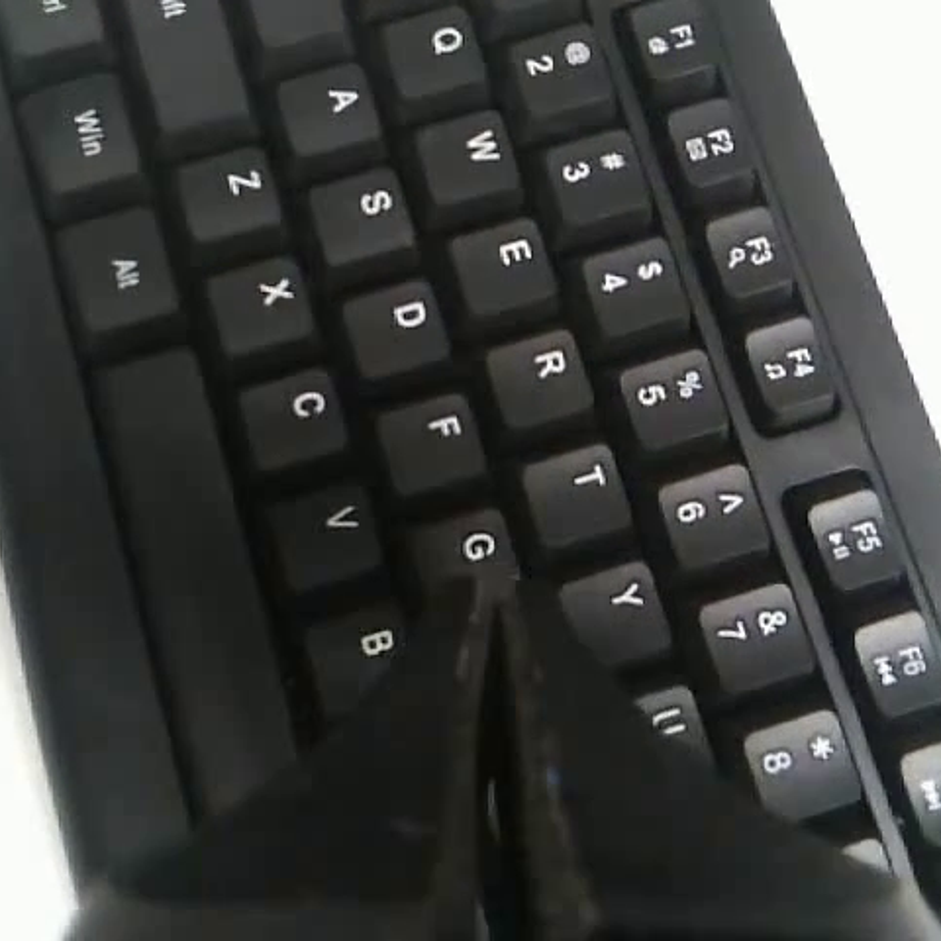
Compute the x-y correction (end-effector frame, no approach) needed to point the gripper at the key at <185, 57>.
The move is 49 mm to the left and 75 mm up.
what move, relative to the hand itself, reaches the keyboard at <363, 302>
Estimate: 20 mm to the left, 40 mm up and 48 mm forward.
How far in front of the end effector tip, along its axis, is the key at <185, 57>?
Close to 67 mm.
